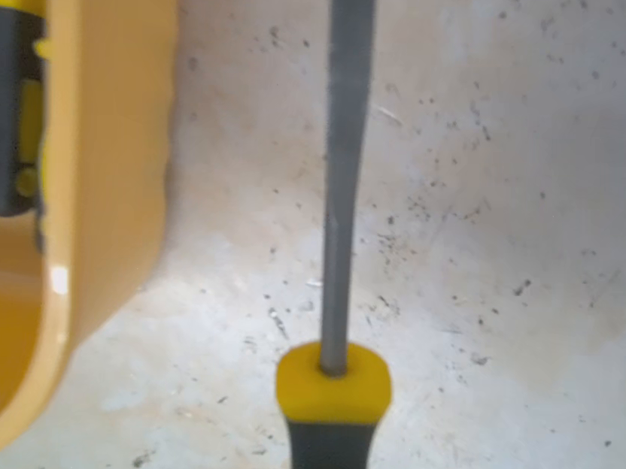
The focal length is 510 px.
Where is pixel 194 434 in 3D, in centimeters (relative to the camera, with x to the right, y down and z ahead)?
(-4.1, 6.4, 18.3)

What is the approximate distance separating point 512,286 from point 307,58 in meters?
0.085

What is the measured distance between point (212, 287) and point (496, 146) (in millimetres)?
96

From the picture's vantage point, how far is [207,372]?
0.176 metres

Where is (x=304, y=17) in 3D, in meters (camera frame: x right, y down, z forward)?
(-0.002, -0.057, 0.138)

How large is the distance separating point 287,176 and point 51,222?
7.2cm

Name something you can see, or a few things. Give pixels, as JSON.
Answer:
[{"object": "storage box", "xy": [120, 82]}]

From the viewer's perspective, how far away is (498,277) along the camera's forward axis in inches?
5.79

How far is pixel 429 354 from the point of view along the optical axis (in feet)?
0.516

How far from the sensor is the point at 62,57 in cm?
8.5

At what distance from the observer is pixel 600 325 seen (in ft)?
0.474

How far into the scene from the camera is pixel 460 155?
0.140 m

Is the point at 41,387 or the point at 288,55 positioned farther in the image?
the point at 288,55

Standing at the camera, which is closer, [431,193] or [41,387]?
[41,387]

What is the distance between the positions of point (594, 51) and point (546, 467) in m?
0.115

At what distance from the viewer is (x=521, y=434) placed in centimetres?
15.8

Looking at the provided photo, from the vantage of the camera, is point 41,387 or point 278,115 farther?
point 278,115

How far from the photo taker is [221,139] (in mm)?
153
